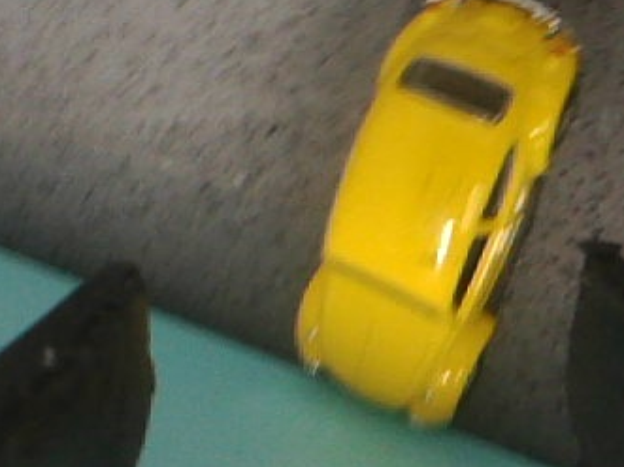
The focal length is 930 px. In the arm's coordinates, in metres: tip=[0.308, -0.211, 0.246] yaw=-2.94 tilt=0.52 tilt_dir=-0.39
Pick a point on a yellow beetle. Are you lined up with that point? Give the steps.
Yellow beetle: at (457, 134)
Where the gripper would land: (556, 213)
Offset right in the image: about -0.015 m
Offset up in the image: about 0.020 m
Image right, in the arm's axes = (cos(yaw), sin(yaw)) = (cos(-2.94), sin(-2.94)) = (-0.980, -0.200)
Image up, in the arm's axes = (-sin(yaw), cos(yaw)) = (0.200, -0.980)
Move = offset right * image right + offset up * image up = -0.015 * (-0.980, -0.200) + 0.020 * (0.200, -0.980) = (0.019, -0.017) m
Goal = tip + move = (0.308, -0.211) + (0.019, -0.017) = (0.327, -0.228) m
Distance to move = sqrt(0.019^2 + (-0.017)^2) = 0.025 m
Lined up (within 0.02 m)? 0.025 >= 0.02, so no
